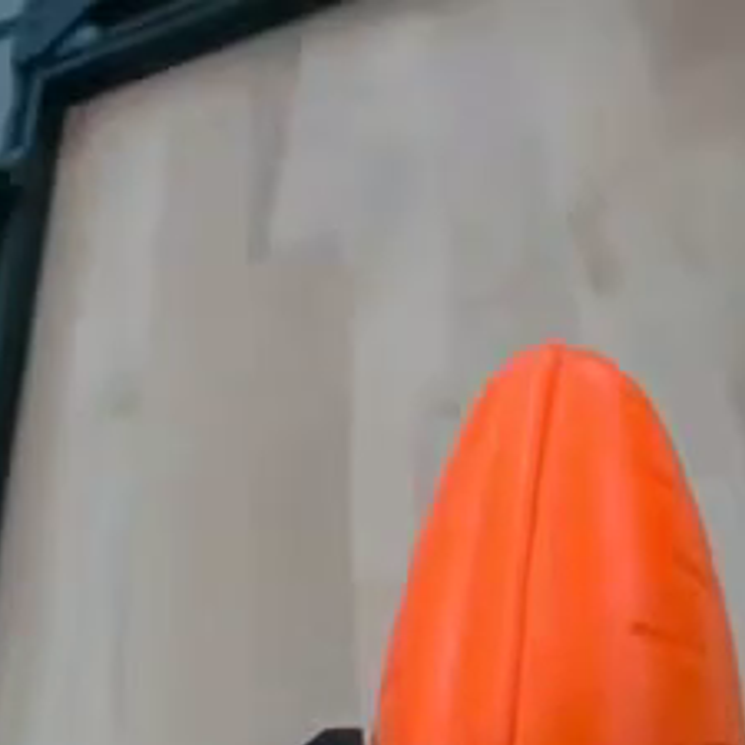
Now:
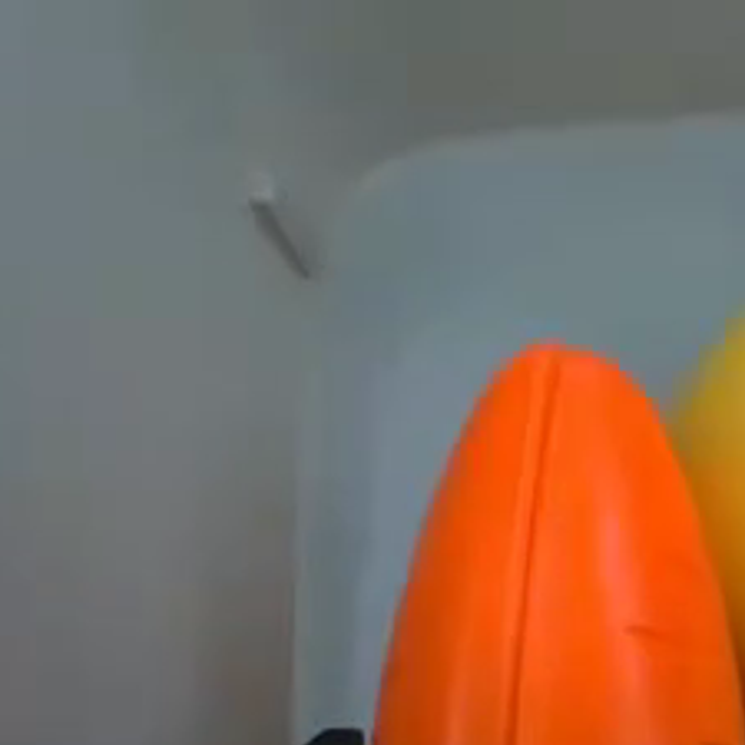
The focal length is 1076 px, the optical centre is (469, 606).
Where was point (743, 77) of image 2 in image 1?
out of view
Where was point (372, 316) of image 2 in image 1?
out of view
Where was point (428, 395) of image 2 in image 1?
out of view
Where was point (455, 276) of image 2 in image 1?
out of view
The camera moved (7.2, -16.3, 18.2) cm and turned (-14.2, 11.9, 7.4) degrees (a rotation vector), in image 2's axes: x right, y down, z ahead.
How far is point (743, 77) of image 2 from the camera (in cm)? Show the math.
Match in image 1: out of view, so can't triangulate
Depth ≈ 14.6 cm
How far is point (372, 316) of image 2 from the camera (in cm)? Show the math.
Match in image 1: out of view, so can't triangulate
Depth ≈ 15.3 cm
